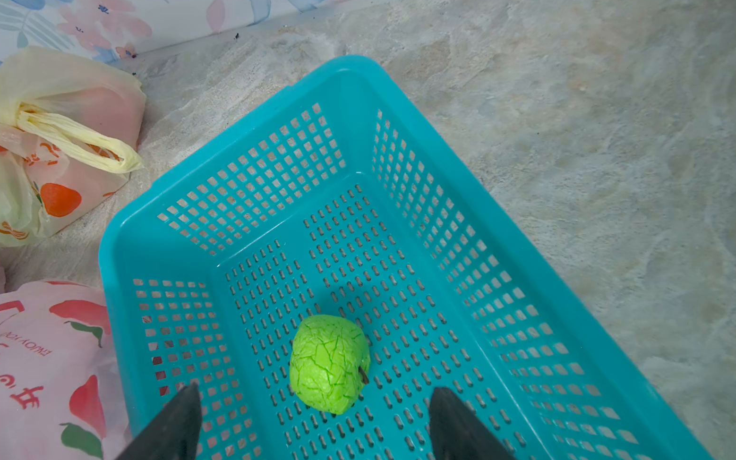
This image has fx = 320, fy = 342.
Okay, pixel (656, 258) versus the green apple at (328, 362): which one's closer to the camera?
The green apple at (328, 362)
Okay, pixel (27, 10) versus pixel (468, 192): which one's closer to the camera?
Pixel (468, 192)
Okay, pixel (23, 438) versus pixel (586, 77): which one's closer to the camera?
Pixel (23, 438)
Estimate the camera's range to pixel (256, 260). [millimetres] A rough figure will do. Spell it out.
Three hundred twenty-four millimetres
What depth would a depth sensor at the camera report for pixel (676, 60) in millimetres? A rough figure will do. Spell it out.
Three hundred twenty-three millimetres
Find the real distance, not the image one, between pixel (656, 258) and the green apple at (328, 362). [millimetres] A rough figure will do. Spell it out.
Two hundred sixty-two millimetres
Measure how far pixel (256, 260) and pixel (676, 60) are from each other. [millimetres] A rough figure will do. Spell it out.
Four hundred twenty-six millimetres
